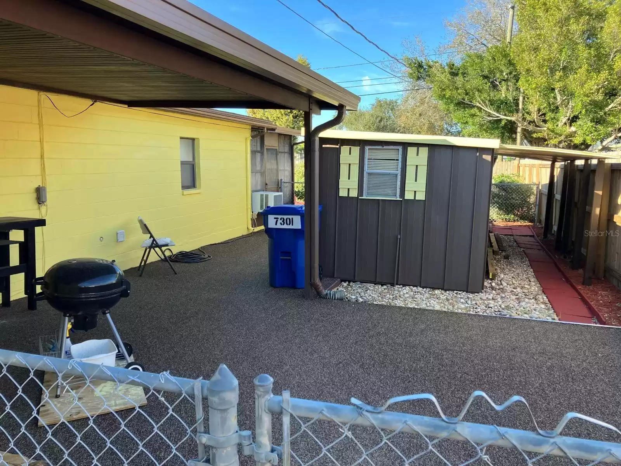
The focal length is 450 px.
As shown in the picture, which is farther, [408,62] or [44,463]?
[408,62]

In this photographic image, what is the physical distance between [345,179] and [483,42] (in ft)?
49.7

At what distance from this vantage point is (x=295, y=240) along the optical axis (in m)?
6.10

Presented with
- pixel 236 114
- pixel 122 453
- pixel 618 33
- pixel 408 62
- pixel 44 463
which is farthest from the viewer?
pixel 408 62

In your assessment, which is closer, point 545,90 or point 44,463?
point 44,463

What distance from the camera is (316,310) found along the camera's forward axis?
5277 mm

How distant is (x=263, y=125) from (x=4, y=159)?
6345 millimetres

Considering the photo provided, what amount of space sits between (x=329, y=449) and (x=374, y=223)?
4233mm

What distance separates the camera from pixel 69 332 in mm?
3988

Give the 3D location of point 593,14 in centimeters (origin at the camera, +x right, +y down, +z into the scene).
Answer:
(789, -610, 1250)

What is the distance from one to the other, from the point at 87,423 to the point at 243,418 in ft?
3.20

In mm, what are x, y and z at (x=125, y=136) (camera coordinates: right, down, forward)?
(-2919, -1516, 7074)

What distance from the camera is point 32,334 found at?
14.4ft

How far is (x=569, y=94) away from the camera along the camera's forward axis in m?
12.8

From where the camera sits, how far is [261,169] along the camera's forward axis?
11.4 meters

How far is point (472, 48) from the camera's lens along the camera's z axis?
18484mm

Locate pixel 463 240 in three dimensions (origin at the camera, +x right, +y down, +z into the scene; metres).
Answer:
(2.10, 0.10, 6.18)

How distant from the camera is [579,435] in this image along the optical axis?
278cm

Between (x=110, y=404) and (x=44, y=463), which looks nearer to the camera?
(x=44, y=463)

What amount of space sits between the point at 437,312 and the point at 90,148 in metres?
5.23

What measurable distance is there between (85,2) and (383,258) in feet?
16.9

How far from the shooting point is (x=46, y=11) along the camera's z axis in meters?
2.25

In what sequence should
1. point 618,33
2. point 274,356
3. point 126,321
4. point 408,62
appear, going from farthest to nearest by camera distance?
1. point 408,62
2. point 618,33
3. point 126,321
4. point 274,356
